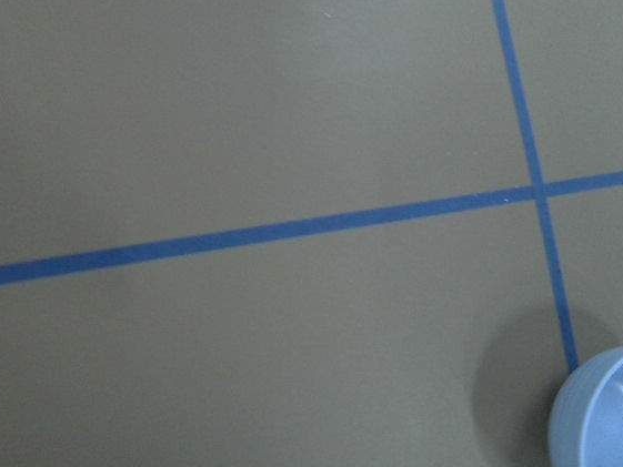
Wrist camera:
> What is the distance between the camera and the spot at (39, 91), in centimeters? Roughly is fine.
30 cm
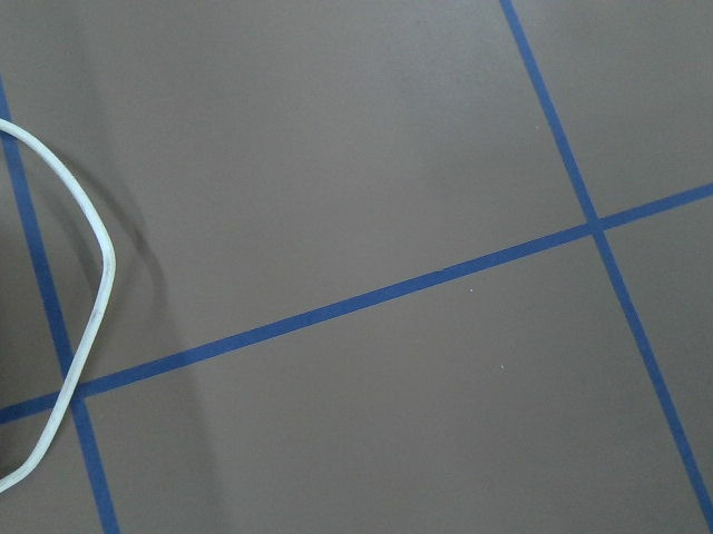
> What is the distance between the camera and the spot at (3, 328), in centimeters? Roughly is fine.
36 cm
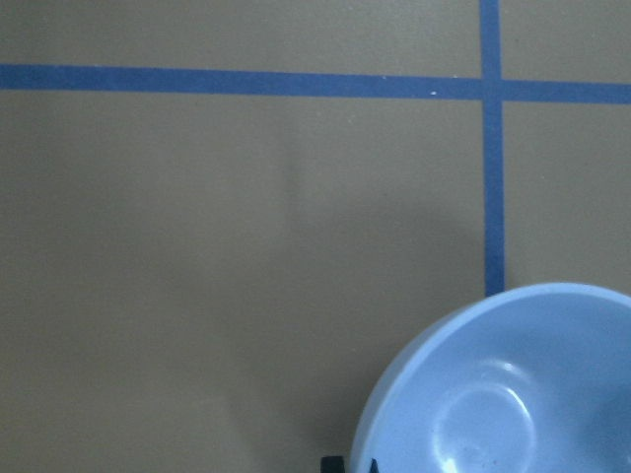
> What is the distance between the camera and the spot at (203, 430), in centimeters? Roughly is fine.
19 cm
